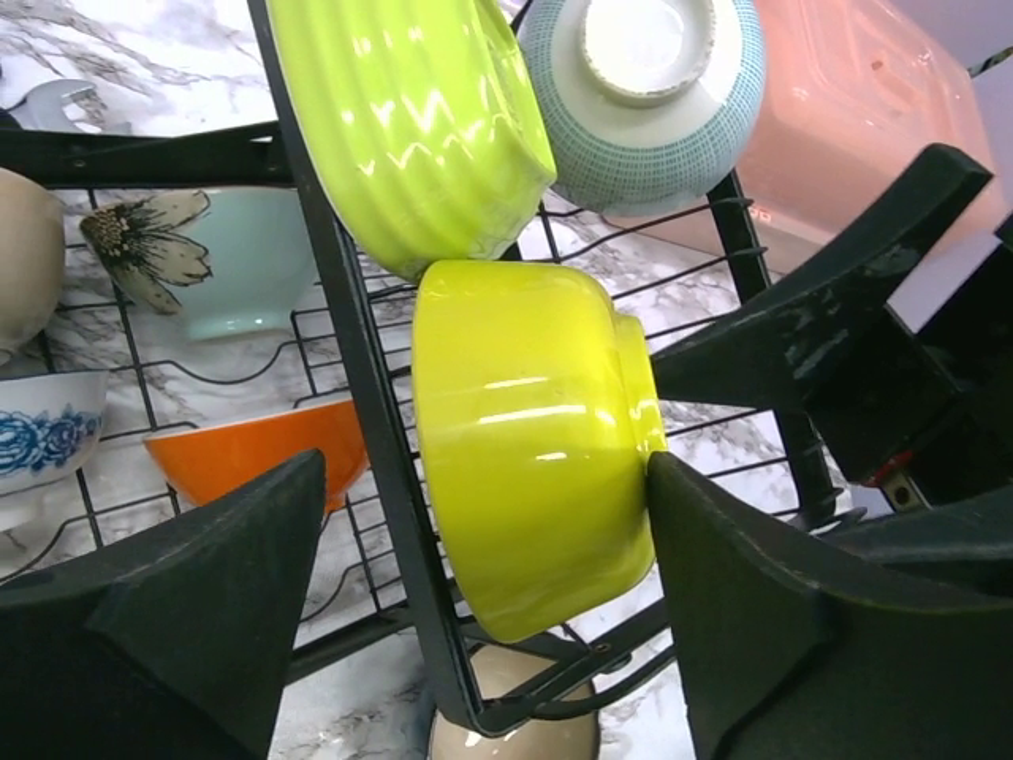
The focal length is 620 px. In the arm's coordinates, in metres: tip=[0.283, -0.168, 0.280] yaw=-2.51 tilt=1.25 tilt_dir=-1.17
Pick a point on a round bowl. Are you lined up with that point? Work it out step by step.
Round bowl: pixel (535, 399)
Where the gripper would land if it went straight down: (483, 466)
Error right in the picture ≈ 0.003 m
Error up in the picture ≈ 0.013 m
Picture right, in the arm's axes = (cos(yaw), sin(yaw)) = (cos(-2.51), sin(-2.51)) = (-0.807, -0.590)
Picture up, in the arm's axes = (-sin(yaw), cos(yaw)) = (0.590, -0.807)
Move = error right · picture right + error up · picture up = 0.003 · (-0.807, -0.590) + 0.013 · (0.590, -0.807) = (0.005, -0.012) m
Target = tip + move = (0.283, -0.168) + (0.005, -0.012) = (0.288, -0.180) m
Distance to move = √(0.005² + (-0.012)²) = 0.013 m
Lined up (within 0.02 m)? 0.013 < 0.02, so yes
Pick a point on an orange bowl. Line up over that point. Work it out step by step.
Orange bowl: pixel (206, 463)
Where the gripper would land if it went straight down: (483, 466)
Error right in the picture ≈ -0.038 m
Error up in the picture ≈ 0.022 m
Picture right, in the arm's axes = (cos(yaw), sin(yaw)) = (cos(-2.51), sin(-2.51)) = (-0.807, -0.590)
Picture up, in the arm's axes = (-sin(yaw), cos(yaw)) = (0.590, -0.807)
Move = error right · picture right + error up · picture up = -0.038 · (-0.807, -0.590) + 0.022 · (0.590, -0.807) = (0.044, 0.005) m
Target = tip + move = (0.283, -0.168) + (0.044, 0.005) = (0.327, -0.163) m
Distance to move = √(0.044² + 0.005²) = 0.044 m
Lined up before moving (within 0.02 m)? 0.044 ≥ 0.02, so no
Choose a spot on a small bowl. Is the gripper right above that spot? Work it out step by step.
Small bowl: pixel (212, 257)
Where the gripper would land if it went straight down: (483, 466)
Error right in the picture ≈ -0.049 m
Error up in the picture ≈ 0.114 m
Picture right, in the arm's axes = (cos(yaw), sin(yaw)) = (cos(-2.51), sin(-2.51)) = (-0.807, -0.590)
Picture up, in the arm's axes = (-sin(yaw), cos(yaw)) = (0.590, -0.807)
Move = error right · picture right + error up · picture up = -0.049 · (-0.807, -0.590) + 0.114 · (0.590, -0.807) = (0.107, -0.063) m
Target = tip + move = (0.283, -0.168) + (0.107, -0.063) = (0.390, -0.231) m
Distance to move = √(0.107² + (-0.063)²) = 0.124 m
Lined up (within 0.02 m)? 0.124 ≥ 0.02, so no
